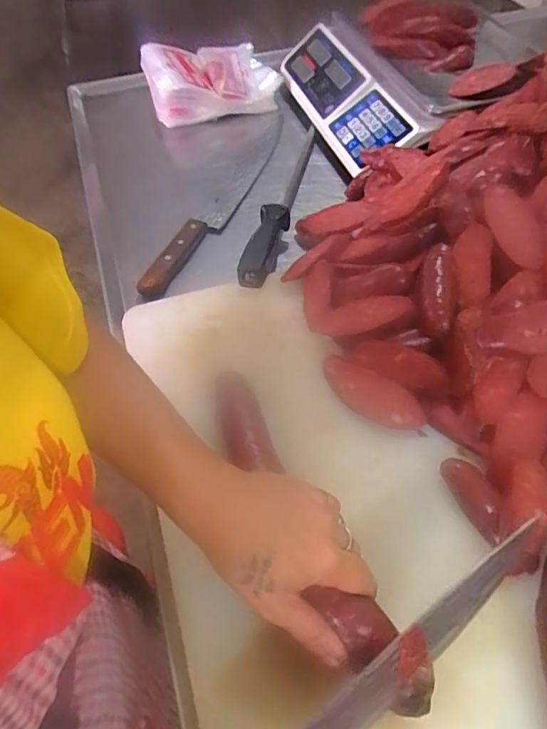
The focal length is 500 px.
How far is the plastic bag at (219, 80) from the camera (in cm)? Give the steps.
Opposite edges: (146, 80), (281, 80)
True size across the line of sight: about 21.6 cm
Size in pixels = 281 - 146 = 135 px
Distance = focal length * true size / size in pixels = 500 * 21.6 / 135 = 80.0 cm
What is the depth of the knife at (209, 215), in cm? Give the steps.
Opposite edges: (282, 128), (142, 300)
True size across the line of sight: about 29.0 cm
Size in pixels = sqrt((282 - 142)^2 + (300 - 128)^2) = 222 px
Distance = focal length * true size / size in pixels = 500 * 29.0 / 222 = 65.3 cm
